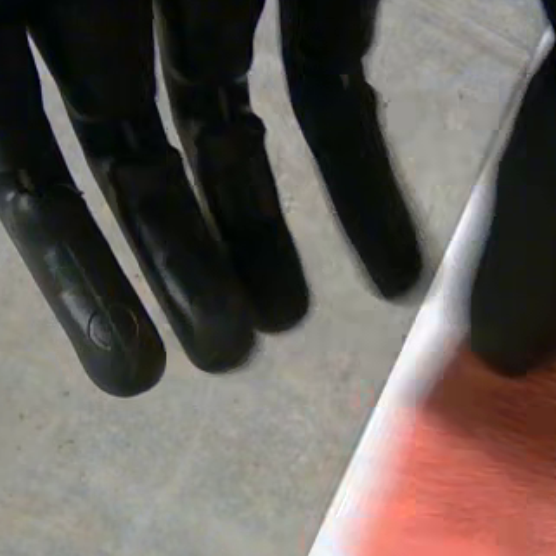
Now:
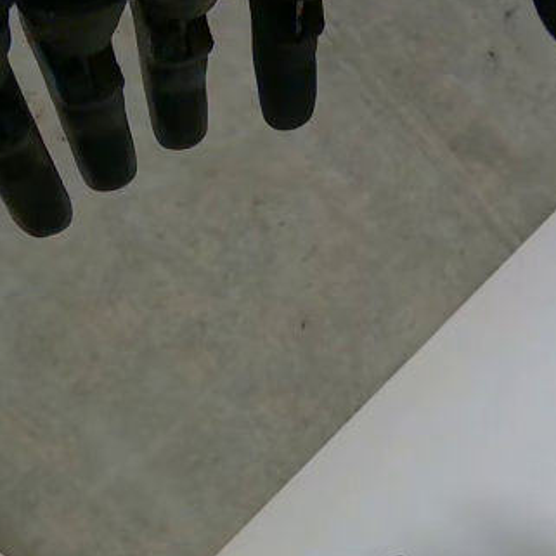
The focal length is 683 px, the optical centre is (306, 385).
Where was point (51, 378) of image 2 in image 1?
[25, 438]
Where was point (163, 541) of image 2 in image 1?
out of view
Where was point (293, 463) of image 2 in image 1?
[350, 431]
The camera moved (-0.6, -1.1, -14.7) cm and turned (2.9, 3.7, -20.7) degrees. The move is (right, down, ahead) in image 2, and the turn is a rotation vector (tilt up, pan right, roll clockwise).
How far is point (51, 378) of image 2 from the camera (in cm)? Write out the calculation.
Match in image 1: (25, 438)
Lens distortion: small
Corrected for the turn = (25, 438) rotated by (-2.9, -3.7, 20.7) degrees = (-35, 360)
Shift in x = -35 - 51 = -86 px
Pixels from centre = -35 - 306 = -341 px
Depth = (focal length * move right - pixels from centre * move ahead) / shift = (683 * (-0.6) - (-341) * (-14.7)) / (-86) = (-409.8 - 5012.7) / (-86) = -5422.5 / (-86) = 63.1 cm
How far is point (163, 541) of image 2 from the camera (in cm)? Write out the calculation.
Match in image 1: out of view, so can't triangulate
Depth by eye ~ 67.3 cm
